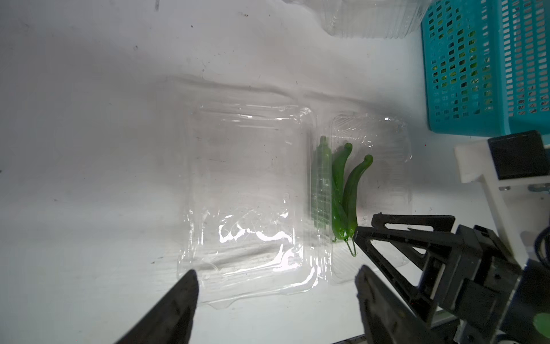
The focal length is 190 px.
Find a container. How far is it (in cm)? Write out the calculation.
Position in the image: (253, 241)
Opposite edges: (247, 87), (253, 295)
Size in pixels = sqrt((253 - 247)^2 + (295 - 87)^2) = 208 px
Actual size: about 22.0 cm
Depth = focal length * actual size / size in pixels = 190 * 22.0 / 208 = 20.1 cm
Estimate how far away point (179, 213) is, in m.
0.19
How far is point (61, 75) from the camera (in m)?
0.15
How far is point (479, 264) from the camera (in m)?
0.13
